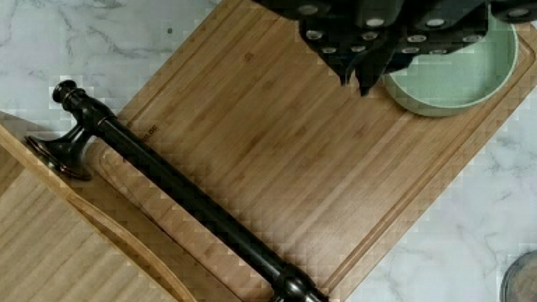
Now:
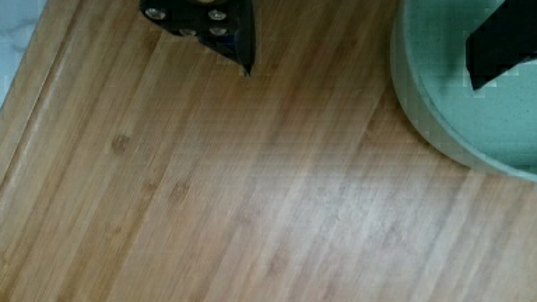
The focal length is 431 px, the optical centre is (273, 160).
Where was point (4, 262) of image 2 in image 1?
[177, 93]
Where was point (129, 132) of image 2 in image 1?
[254, 52]
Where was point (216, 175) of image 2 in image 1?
[287, 83]
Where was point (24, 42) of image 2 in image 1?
[215, 1]
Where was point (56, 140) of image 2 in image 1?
[220, 46]
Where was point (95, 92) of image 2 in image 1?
[244, 31]
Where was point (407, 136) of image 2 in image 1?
[380, 90]
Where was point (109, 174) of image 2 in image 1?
[239, 68]
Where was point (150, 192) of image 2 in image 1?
[254, 81]
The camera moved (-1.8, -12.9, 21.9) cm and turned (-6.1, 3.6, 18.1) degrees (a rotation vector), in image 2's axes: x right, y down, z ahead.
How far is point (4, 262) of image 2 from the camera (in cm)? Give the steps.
In image 1: (177, 93)
Lens distortion: small
Corrected for the turn = (177, 93) rotated by (6.1, -3.6, -18.1) degrees = (122, 83)
Shift in y = 83 - 262 = -179 px
Pixels from centre = 83 - 160 = -77 px
Depth = (focal length * move down - pixels from centre * move ahead) / shift = (431 * (-12.9) - (-77) * 21.9) / (-179) = (-5559.9 - (-1686.3)) / (-179) = -3873.6 / (-179) = 21.6 cm
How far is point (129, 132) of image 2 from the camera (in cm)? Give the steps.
In image 1: (254, 52)
Lens distortion: small
Corrected for the turn = (254, 52) rotated by (6.1, -3.6, -18.1) degrees = (185, 18)
Shift in y = 18 - 132 = -114 px
Pixels from centre = 18 - 160 = -142 px
Depth = (focal length * move down - pixels from centre * move ahead) / shift = (431 * (-12.9) - (-142) * 21.9) / (-114) = (-5559.9 - (-3109.8)) / (-114) = -2450.1 / (-114) = 21.5 cm
